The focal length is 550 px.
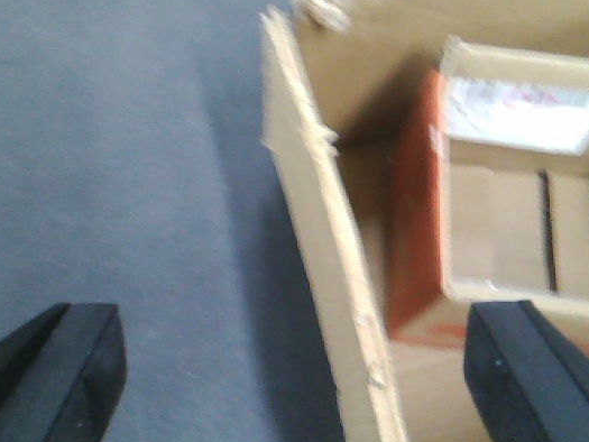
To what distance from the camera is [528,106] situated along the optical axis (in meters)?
0.336

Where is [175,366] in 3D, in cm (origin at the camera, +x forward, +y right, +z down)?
(38.5, -8.1, 9.8)

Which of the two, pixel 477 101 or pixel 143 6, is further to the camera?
pixel 143 6

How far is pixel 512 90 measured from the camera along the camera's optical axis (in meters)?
0.328

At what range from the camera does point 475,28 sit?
333mm

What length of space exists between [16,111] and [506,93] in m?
0.373

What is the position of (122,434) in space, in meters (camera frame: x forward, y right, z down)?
(0.357, -0.107, 0.132)

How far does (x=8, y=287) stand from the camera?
0.405 metres

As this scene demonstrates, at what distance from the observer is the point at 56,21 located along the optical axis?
488 mm

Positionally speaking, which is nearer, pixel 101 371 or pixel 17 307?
pixel 101 371

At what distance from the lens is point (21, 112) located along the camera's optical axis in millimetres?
448

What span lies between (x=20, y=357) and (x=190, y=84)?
1.376ft

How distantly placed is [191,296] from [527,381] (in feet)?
1.110

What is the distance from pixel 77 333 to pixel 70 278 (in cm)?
33.6

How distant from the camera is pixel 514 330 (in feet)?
0.309

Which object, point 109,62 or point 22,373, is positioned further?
point 109,62

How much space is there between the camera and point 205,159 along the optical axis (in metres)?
0.448
